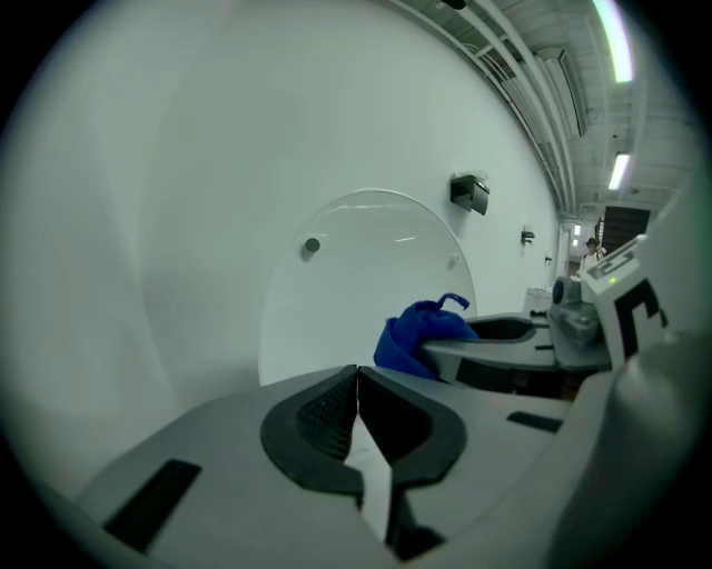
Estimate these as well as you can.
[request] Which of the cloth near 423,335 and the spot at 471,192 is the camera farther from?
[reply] the spot at 471,192
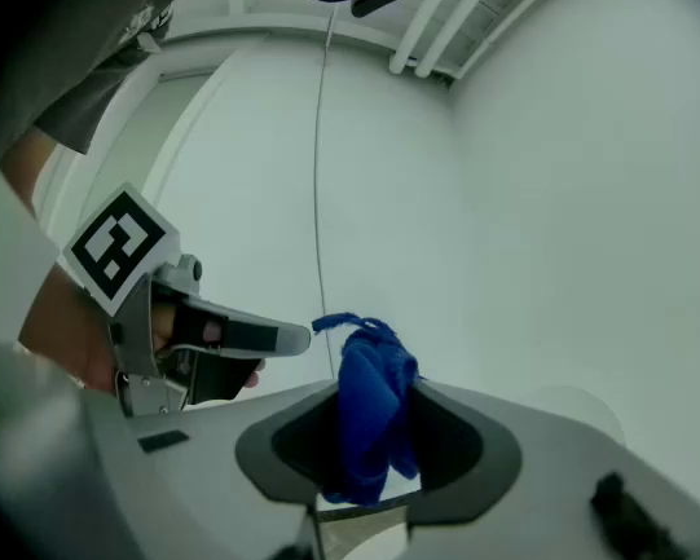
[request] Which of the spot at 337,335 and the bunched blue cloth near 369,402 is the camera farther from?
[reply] the spot at 337,335
